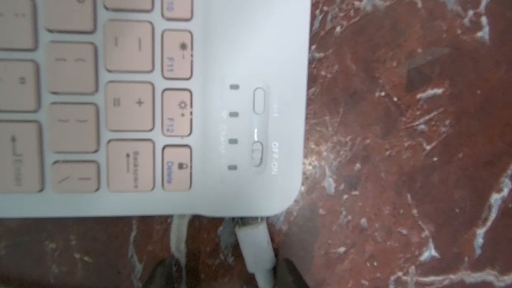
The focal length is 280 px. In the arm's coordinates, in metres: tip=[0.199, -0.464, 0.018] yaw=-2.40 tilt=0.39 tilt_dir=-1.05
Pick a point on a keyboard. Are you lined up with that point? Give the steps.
Keyboard: pixel (69, 17)
Going straight down, the gripper lands at: (223, 263)
Gap right in the picture ~ -0.046 m
Gap up in the picture ~ 0.079 m
Picture right, in the arm's axes = (cos(yaw), sin(yaw)) = (cos(-2.40), sin(-2.40)) = (-0.737, -0.675)
Picture up, in the arm's axes = (-sin(yaw), cos(yaw)) = (0.675, -0.737)
Move = gap right * picture right + gap up * picture up = -0.046 * (-0.737, -0.675) + 0.079 * (0.675, -0.737) = (0.087, -0.027) m
Goal = tip + move = (0.199, -0.464) + (0.087, -0.027) = (0.286, -0.491) m
Distance to move = sqrt(0.087**2 + (-0.027)**2) = 0.091 m
Lined up (within 0.02 m)? 0.091 >= 0.02, so no
